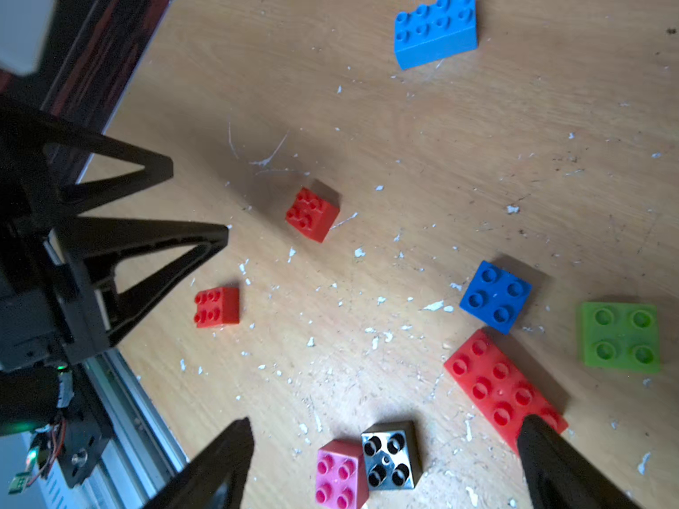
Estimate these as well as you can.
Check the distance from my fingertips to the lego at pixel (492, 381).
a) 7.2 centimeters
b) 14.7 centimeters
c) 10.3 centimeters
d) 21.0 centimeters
c
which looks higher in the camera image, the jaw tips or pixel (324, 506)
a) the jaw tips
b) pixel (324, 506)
a
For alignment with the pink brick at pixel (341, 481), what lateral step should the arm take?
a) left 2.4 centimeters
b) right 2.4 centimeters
a
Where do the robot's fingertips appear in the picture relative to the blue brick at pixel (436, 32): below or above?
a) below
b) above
a
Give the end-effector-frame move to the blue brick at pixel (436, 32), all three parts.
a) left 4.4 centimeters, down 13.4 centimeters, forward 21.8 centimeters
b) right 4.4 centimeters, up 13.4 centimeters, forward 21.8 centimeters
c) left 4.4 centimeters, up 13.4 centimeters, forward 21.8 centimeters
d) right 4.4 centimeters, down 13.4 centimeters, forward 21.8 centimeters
b
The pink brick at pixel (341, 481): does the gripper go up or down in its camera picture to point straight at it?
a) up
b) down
b
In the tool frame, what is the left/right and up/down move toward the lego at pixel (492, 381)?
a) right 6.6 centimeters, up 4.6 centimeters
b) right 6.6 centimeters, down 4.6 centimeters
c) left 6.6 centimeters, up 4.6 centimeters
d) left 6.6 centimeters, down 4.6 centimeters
b
